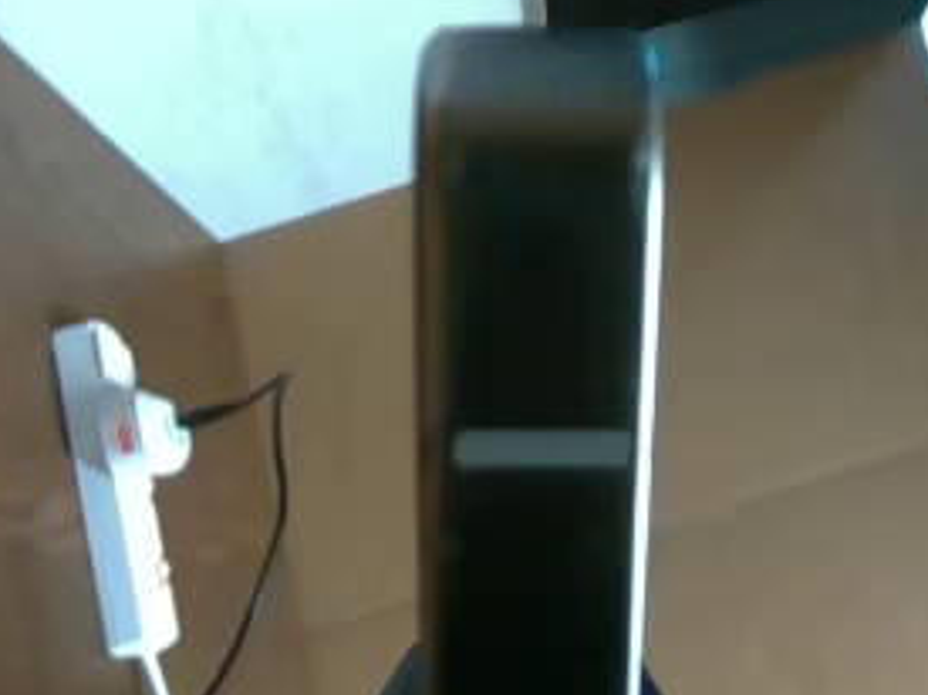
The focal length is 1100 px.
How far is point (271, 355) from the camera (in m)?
1.14
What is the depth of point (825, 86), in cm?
112.1
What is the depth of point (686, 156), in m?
1.12
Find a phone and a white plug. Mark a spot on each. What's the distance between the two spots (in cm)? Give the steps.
Phone: at (538, 113), depth ≈ 5.6 cm
White plug: at (119, 423), depth ≈ 65.1 cm
Offset across the image ≈ 25.5 cm
Depth offset = 65.1 − 5.6 = 59.5 cm
Distance = √(offset across the image² + depth offset²) = √(25.5² + 59.5²) = 64.7 cm
